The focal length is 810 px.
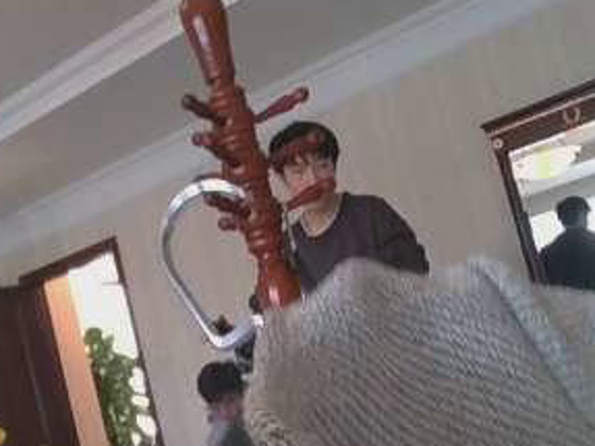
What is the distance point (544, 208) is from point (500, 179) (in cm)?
25.6

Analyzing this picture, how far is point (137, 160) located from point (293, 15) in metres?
1.683

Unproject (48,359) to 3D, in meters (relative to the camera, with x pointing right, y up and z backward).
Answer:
(-1.661, -0.912, -5.290)

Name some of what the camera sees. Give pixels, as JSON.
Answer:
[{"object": "hook", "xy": [195, 262]}, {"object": "jacket", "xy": [579, 438]}]

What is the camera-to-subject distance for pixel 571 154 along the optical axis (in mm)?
3548

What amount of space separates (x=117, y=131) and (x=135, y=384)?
1656mm

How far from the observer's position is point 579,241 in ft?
11.548

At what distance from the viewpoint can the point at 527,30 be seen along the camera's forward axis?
3.722m

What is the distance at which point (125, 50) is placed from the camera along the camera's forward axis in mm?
3576

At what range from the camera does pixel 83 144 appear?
444.9 centimetres

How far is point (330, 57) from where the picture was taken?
417.8 centimetres

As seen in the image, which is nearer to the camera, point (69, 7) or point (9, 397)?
point (69, 7)

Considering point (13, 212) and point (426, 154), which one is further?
point (13, 212)

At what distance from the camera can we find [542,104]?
3617 millimetres

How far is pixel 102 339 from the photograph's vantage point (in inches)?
202.92

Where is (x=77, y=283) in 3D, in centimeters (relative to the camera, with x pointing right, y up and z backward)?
(-144.5, -39.7, -527.5)

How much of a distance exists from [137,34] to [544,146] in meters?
1.804
